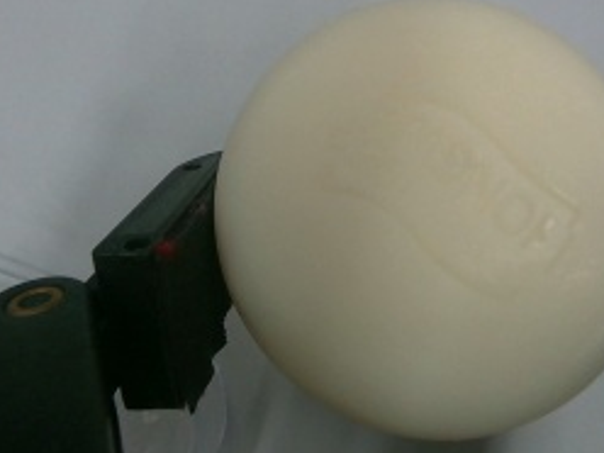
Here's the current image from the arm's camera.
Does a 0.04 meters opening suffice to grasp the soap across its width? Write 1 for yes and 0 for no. 0
